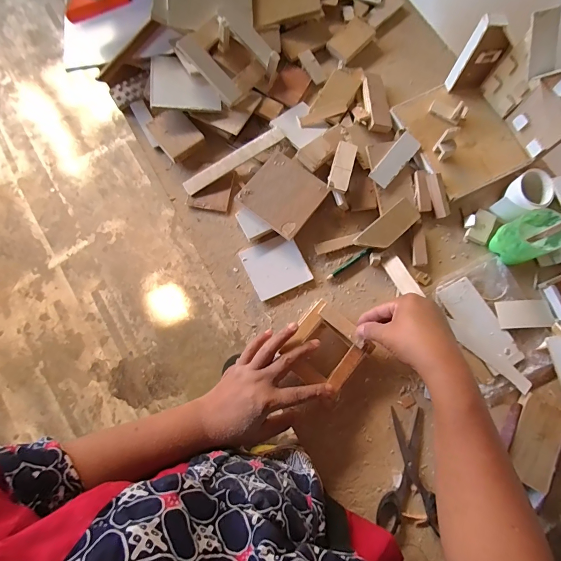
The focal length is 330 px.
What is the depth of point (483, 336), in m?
0.447
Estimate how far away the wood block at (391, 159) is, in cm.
48.8
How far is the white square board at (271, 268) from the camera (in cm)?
46.9
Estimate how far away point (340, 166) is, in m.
0.470
